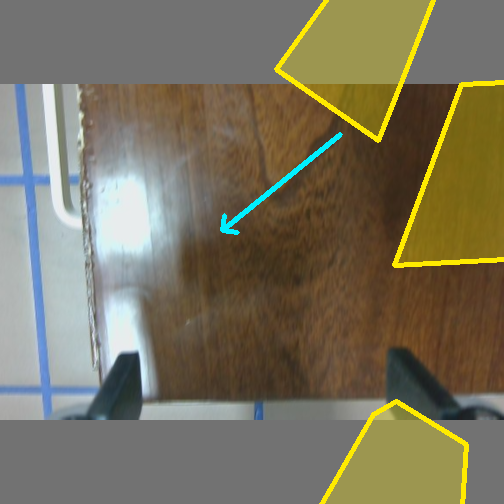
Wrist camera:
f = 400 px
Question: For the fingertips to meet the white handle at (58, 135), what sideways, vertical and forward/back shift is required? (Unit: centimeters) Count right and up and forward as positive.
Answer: (-12.5, 9.7, 11.3)

